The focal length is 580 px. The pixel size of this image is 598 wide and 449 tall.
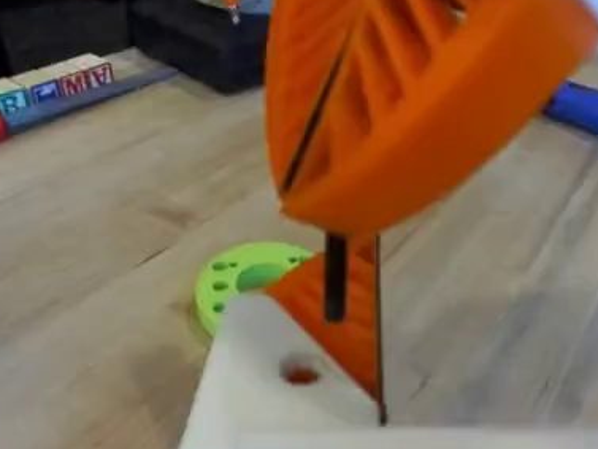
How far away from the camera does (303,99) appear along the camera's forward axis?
0.382 feet

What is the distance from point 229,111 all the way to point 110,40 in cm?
260.2

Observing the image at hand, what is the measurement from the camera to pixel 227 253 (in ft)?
1.345

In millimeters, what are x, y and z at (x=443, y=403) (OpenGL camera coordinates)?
(86, -107, -336)

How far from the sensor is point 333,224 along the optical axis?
108mm

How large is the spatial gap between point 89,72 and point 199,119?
125mm

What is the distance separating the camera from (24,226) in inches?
18.19

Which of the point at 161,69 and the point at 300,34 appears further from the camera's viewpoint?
the point at 161,69

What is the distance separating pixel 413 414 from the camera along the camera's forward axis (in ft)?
1.083

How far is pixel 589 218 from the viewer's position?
1.607 feet

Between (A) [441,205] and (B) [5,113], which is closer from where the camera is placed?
(A) [441,205]

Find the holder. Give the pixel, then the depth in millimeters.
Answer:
[232, 278], 390 millimeters

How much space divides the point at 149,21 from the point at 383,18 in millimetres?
644

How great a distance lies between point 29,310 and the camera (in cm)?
39.3

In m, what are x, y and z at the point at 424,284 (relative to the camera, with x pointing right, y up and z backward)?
(0.093, -0.045, -0.417)

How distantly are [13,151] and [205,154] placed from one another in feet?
0.536

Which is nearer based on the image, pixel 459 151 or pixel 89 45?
pixel 459 151

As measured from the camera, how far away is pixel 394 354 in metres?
0.365

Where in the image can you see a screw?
(335, 272)
